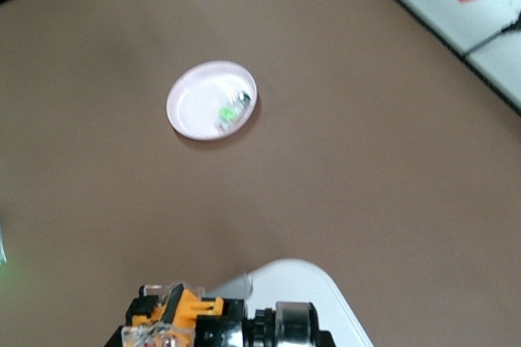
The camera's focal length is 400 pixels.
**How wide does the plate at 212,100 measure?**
The estimated width of the plate at 212,100 is 181 mm.

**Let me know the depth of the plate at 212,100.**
The estimated depth of the plate at 212,100 from the camera is 794 mm.

